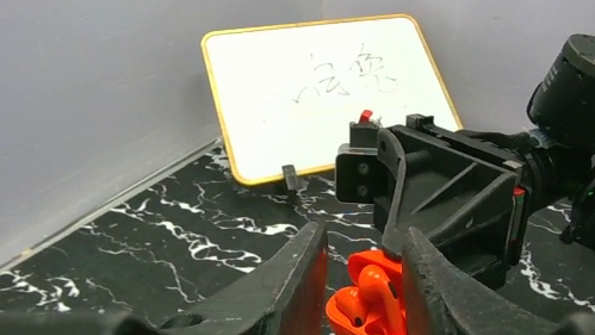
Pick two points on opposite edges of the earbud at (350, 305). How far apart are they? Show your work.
Real span ≈ 1.7 cm
Opposite edges: (343, 289), (360, 326)
Span in the image = √((360 − 343)² + (326 − 289)²) = 41 px
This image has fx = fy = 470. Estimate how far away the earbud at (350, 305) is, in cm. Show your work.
Distance = focal length × real span ÷ span in the image = 470 × 1.7 ÷ 41 = 19.5 cm
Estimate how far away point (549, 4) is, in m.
0.590
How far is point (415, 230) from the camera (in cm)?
14.0
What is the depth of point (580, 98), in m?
0.280
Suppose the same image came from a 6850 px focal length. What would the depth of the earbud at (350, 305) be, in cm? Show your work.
Distance = focal length × real span ÷ span in the image = 6850 × 1.7 ÷ 41 = 284.0 cm
